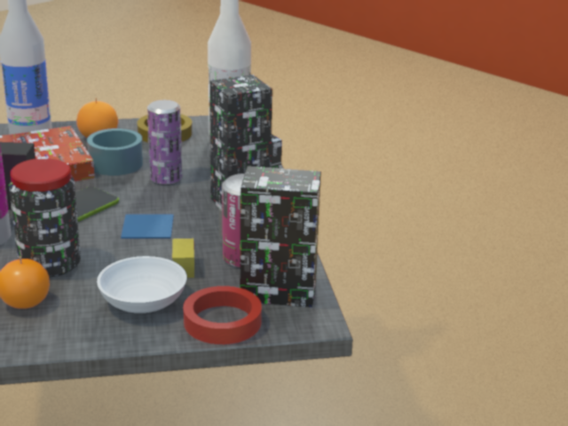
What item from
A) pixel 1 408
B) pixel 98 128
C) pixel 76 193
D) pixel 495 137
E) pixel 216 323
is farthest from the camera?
pixel 495 137

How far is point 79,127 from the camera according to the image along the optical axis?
1.746 m

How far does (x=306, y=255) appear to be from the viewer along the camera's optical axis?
1.255m

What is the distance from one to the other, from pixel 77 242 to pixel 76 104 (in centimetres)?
235.5

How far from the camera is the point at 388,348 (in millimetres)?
2269

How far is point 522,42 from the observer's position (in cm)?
388.0

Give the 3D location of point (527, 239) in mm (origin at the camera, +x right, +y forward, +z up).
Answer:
(694, 2762, -75)

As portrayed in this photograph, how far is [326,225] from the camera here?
280.5 cm

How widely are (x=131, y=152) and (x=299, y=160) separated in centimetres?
160.7

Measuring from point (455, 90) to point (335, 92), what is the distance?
481mm

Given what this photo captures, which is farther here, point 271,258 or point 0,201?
point 0,201

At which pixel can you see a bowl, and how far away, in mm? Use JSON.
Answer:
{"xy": [142, 283], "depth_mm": 1323}

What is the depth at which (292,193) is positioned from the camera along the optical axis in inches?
47.90

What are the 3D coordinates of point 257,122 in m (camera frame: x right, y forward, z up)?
(-0.040, 1.466, 0.138)

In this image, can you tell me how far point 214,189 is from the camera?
5.074ft

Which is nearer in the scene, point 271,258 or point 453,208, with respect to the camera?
point 271,258

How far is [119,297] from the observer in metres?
1.294

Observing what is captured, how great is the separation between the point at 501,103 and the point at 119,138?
234.2 centimetres
